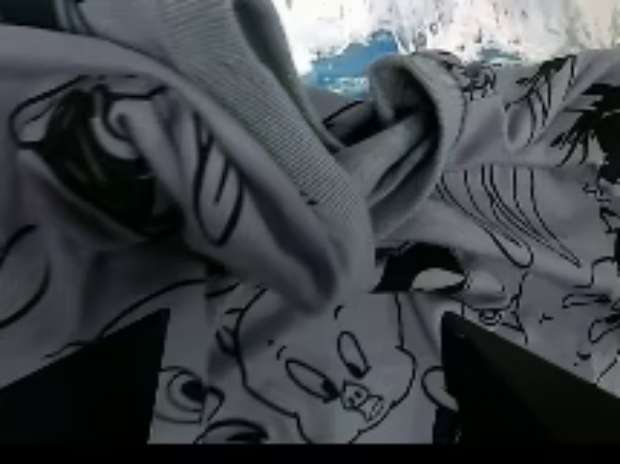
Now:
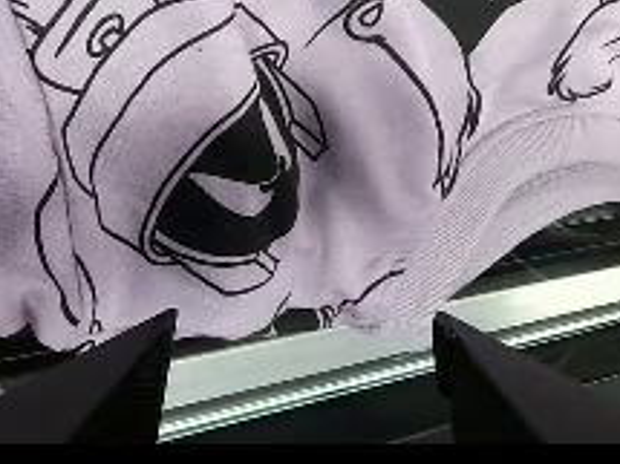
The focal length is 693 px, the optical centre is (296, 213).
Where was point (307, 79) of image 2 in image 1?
out of view
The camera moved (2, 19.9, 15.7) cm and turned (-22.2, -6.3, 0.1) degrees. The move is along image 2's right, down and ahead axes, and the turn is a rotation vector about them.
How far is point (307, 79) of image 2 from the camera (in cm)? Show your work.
Match in image 1: out of view, so can't triangulate
Depth by eye: about 24.6 cm
